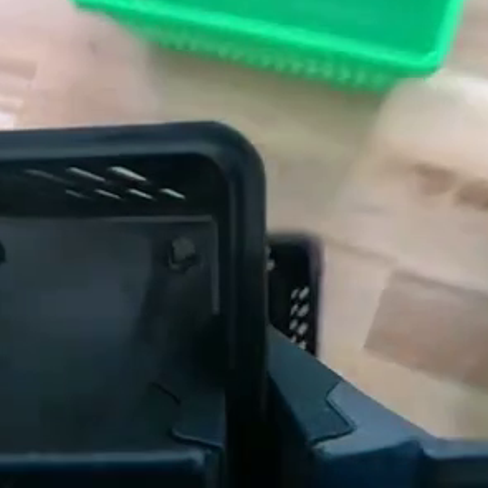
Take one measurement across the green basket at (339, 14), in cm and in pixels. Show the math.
Real span ≈ 13.2 cm
Edges: (114, 17), (459, 17)
Apparent span = 459 − 114 = 345 px
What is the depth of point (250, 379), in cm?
7.7
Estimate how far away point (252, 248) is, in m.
0.074
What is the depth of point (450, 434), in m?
0.227
